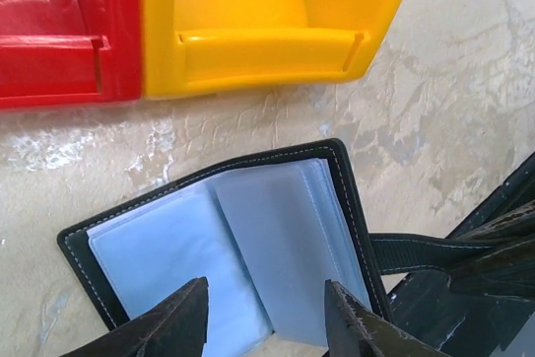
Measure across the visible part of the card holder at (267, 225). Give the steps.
True size ~ 12.7 cm
Opposite edges: (98, 309), (365, 225)
Size in the image = sqrt((365 - 98)**2 + (309 - 225)**2) = 280 px
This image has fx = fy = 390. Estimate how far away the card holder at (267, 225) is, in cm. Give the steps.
Depth = focal length * true size / size in the image = 390 * 12.7 / 280 = 17.7 cm
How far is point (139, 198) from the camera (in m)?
0.183
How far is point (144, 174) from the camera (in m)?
0.187
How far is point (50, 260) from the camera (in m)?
0.169
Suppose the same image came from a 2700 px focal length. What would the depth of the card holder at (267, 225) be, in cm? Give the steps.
Depth = focal length * true size / size in the image = 2700 * 12.7 / 280 = 122.5 cm
